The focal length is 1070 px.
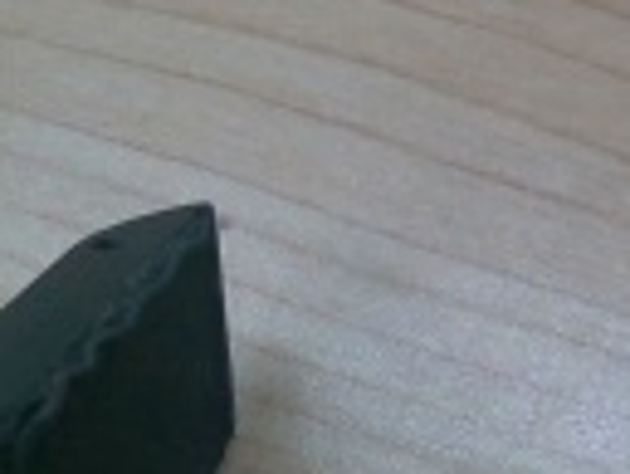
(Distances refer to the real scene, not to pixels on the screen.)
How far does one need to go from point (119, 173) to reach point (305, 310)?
2.7 cm

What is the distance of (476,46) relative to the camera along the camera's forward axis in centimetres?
12.0

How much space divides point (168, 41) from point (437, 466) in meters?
0.060

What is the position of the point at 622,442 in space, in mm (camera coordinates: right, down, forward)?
(29, 19, 97)

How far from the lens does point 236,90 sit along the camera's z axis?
12.4 cm

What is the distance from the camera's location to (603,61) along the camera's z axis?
0.116 metres

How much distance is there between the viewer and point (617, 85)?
115mm

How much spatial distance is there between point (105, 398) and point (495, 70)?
6.4 centimetres

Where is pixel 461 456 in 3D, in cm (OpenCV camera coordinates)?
(1.4, 2.1, 10.0)

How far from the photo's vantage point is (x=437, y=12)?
12.4 centimetres

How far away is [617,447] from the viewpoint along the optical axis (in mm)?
97

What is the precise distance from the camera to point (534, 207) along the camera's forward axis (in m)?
0.110

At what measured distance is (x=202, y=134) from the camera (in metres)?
0.122

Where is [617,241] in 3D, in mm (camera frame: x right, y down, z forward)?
(31, 1, 106)

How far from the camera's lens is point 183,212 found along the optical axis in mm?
92
